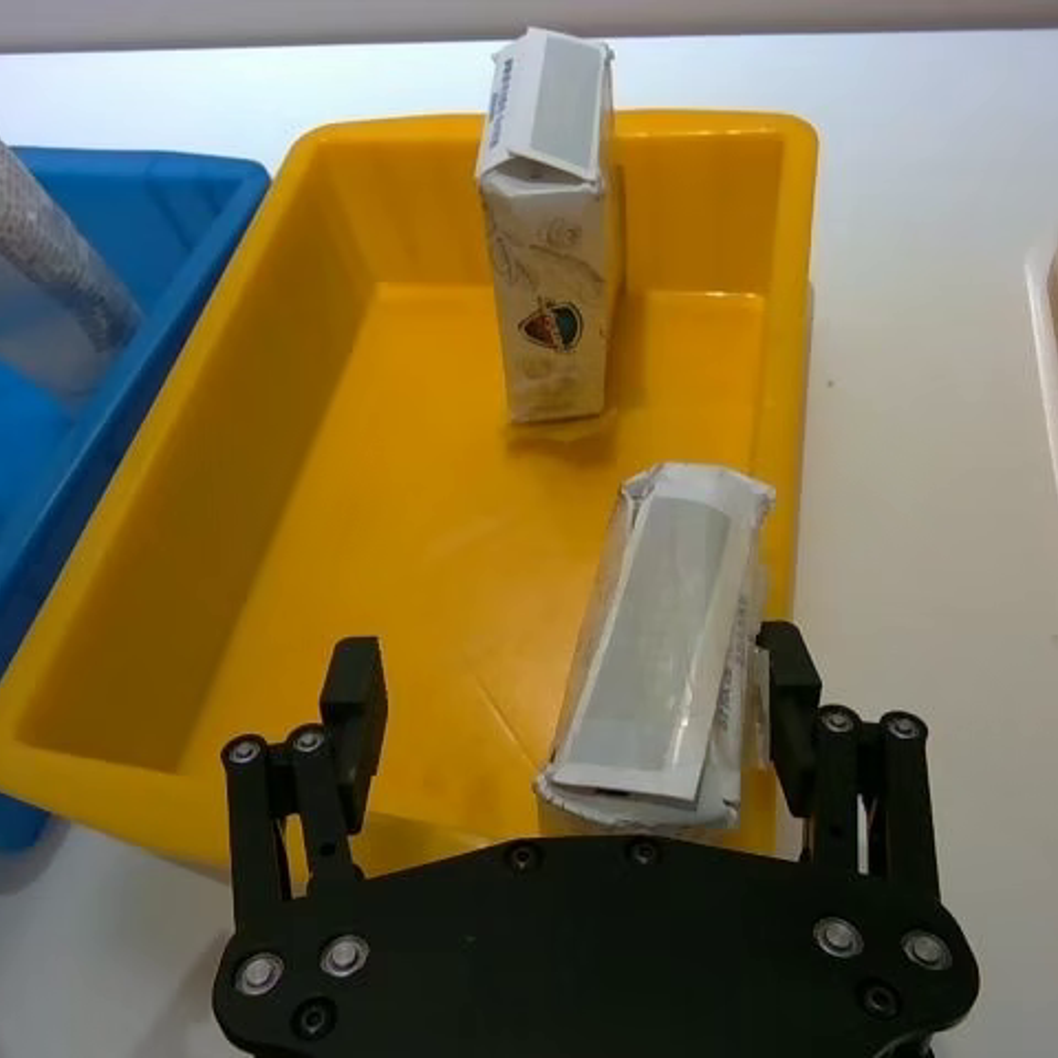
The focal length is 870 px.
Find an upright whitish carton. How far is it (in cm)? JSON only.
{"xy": [547, 245], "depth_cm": 24.4}
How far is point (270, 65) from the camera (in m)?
0.460
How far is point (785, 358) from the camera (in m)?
0.228
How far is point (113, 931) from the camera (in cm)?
24.1
